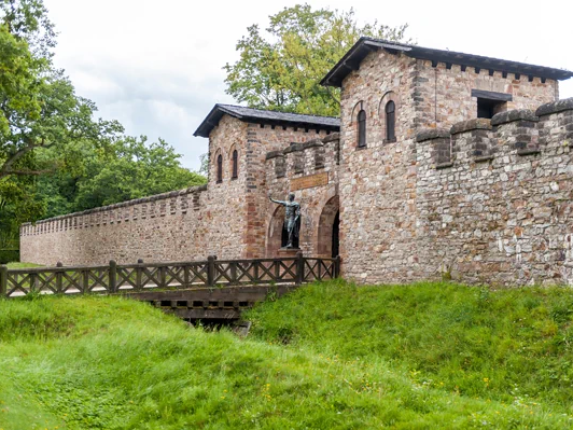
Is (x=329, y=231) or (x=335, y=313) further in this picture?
(x=329, y=231)

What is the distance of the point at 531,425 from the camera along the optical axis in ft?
27.2

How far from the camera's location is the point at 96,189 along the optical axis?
45.0 m

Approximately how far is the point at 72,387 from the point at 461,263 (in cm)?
856

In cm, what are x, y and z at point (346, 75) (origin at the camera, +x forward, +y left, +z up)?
(1975, -170, 396)

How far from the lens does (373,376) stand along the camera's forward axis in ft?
33.9

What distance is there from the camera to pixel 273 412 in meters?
9.59

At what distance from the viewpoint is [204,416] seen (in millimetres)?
9851

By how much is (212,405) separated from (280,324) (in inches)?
271

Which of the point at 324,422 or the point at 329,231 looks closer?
the point at 324,422

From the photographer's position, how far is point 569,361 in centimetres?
1018

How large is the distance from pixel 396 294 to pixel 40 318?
25.6ft

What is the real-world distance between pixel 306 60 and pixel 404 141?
21.7 meters

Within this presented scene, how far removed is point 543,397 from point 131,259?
26756 mm

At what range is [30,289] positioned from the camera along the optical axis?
16.4 meters

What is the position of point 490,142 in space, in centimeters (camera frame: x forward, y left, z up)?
(1462, -432, 153)

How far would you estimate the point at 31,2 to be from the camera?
66.7 feet

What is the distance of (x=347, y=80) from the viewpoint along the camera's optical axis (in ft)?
64.6

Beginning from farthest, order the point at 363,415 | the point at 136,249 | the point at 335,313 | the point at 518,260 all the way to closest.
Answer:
the point at 136,249 > the point at 335,313 > the point at 518,260 > the point at 363,415

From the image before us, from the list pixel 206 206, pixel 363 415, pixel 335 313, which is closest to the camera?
pixel 363 415

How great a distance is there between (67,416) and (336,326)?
7164 mm

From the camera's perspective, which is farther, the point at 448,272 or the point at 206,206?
the point at 206,206

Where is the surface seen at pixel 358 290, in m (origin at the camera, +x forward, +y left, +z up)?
(17.57, -1.82, -1.91)
